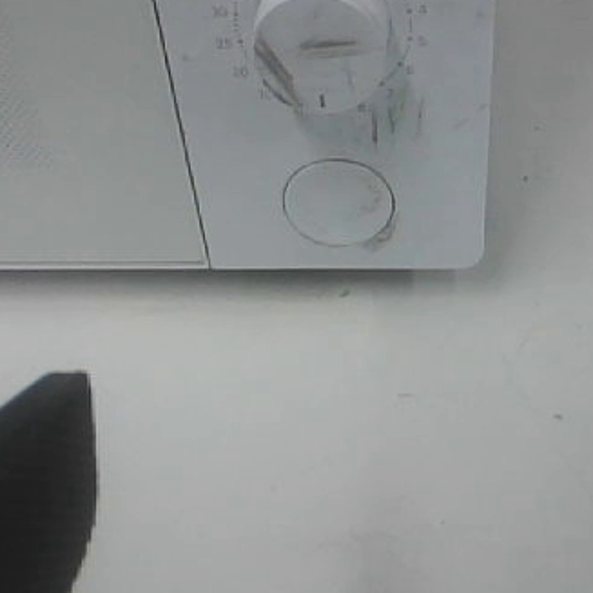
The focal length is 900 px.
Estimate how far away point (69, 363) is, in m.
0.302
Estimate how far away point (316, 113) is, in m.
0.248
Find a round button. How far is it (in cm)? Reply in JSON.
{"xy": [340, 202], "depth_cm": 28.8}
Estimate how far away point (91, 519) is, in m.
0.118
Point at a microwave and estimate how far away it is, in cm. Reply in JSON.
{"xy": [93, 33], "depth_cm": 25.8}
